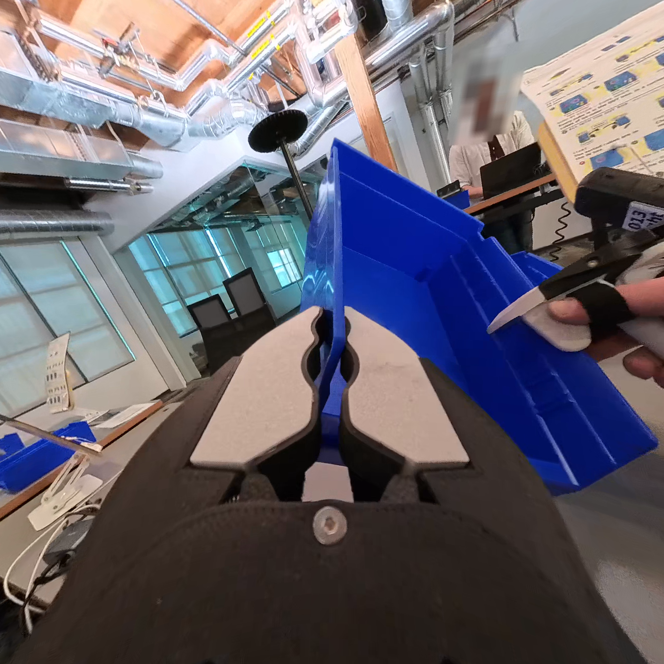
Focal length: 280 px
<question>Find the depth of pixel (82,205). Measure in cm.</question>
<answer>approx. 416.6 cm</answer>
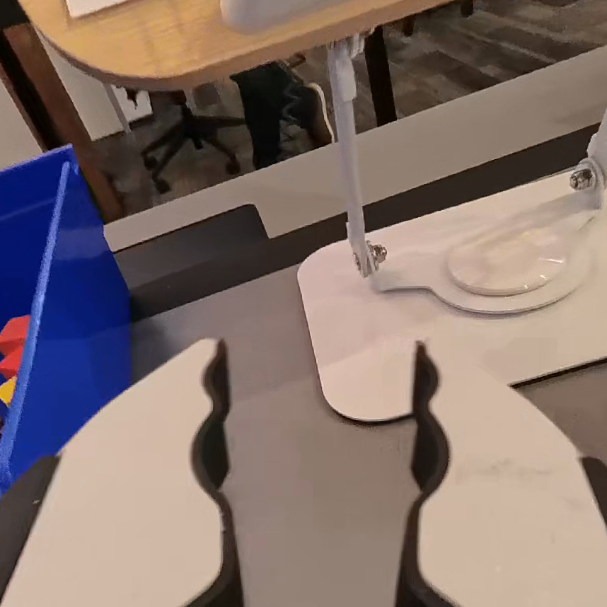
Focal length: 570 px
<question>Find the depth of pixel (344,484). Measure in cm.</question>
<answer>approx. 23.4 cm</answer>
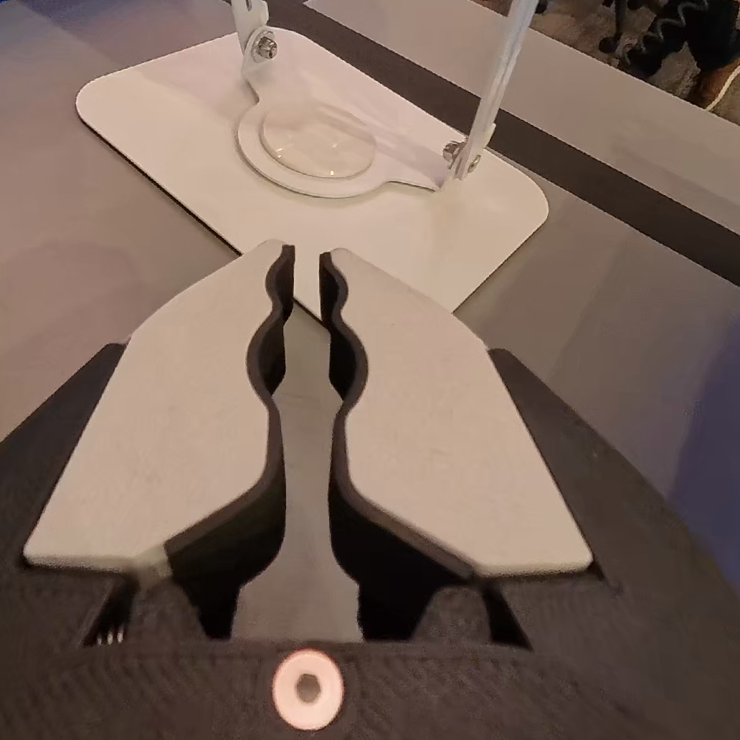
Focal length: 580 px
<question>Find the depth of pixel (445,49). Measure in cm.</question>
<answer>approx. 39.9 cm</answer>
